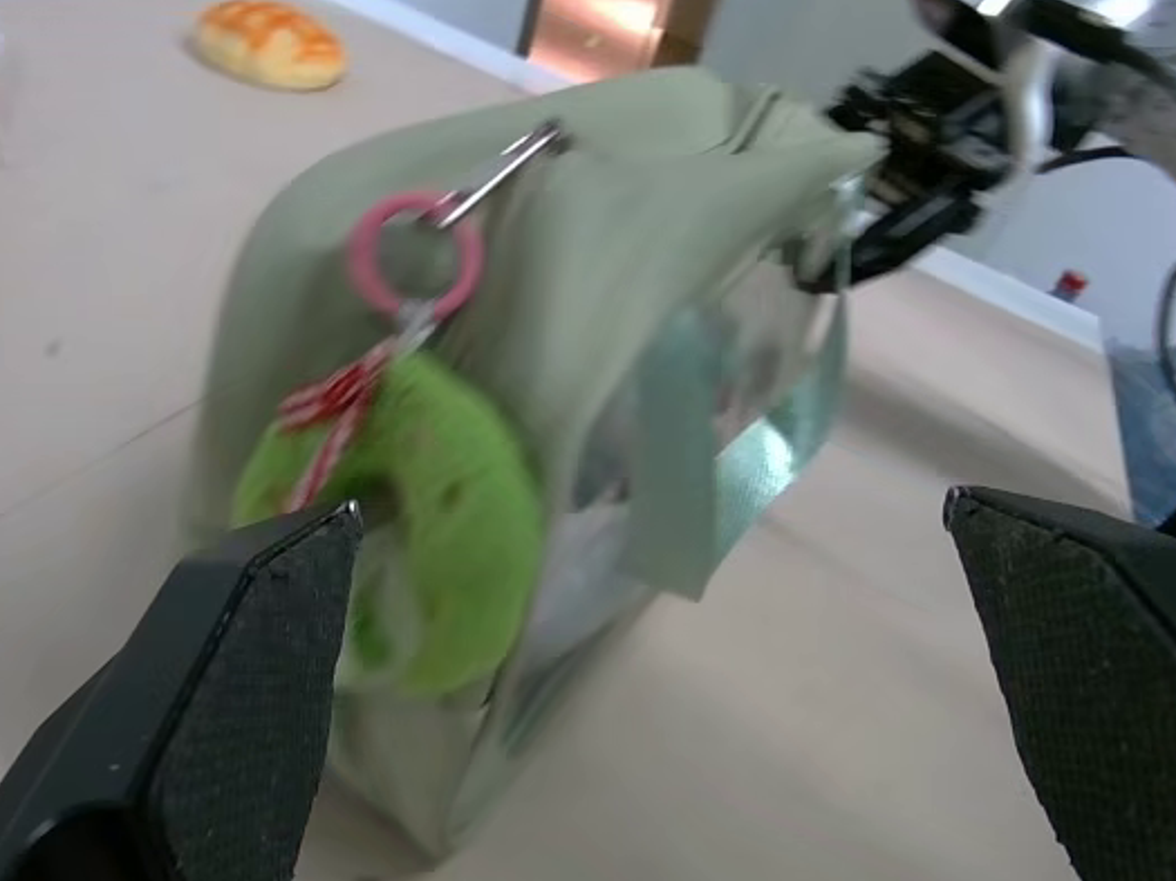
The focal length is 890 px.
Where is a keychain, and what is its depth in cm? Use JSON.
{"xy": [422, 532], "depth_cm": 13.5}
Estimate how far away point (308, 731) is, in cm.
8.3
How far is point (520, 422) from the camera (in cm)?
15.3
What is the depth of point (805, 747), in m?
0.283
